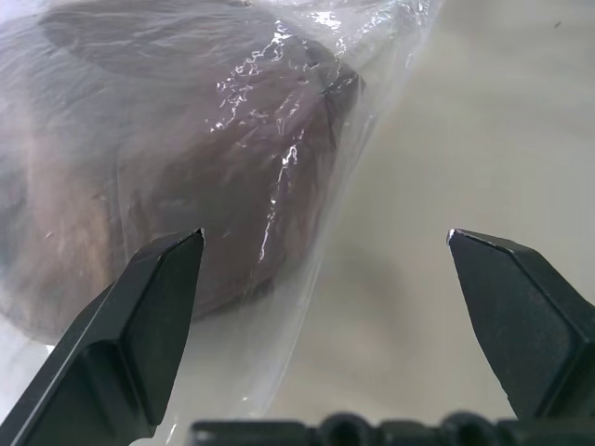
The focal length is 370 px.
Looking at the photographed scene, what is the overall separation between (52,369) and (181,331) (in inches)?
1.12

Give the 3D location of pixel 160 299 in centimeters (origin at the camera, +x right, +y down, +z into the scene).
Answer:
(-2.7, 1.5, 7.0)

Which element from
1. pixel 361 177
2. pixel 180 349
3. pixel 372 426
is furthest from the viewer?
pixel 361 177

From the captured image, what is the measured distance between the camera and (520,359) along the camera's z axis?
7.1 centimetres

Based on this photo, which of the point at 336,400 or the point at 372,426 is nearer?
the point at 372,426

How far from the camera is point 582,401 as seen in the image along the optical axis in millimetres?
60

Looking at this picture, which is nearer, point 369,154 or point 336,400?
point 336,400

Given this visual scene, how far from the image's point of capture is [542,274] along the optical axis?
0.07 meters

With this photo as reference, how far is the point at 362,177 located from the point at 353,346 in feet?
0.26

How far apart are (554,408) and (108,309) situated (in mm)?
81

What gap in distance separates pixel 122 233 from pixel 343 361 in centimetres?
8.8

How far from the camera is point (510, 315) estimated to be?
0.07m

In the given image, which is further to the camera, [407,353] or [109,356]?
[407,353]

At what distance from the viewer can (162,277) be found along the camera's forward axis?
0.235ft

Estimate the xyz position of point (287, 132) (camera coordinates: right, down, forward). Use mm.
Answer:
(-3, -27, 110)

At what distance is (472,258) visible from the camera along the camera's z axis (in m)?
0.09

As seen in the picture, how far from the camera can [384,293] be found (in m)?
0.14

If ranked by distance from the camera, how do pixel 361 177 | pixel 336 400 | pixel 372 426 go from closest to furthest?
pixel 372 426
pixel 336 400
pixel 361 177

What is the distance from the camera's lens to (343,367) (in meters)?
0.13

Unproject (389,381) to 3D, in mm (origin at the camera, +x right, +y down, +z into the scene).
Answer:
(33, 57, 128)

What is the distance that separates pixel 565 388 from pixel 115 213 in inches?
4.04

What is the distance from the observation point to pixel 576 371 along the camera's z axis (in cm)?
5.9
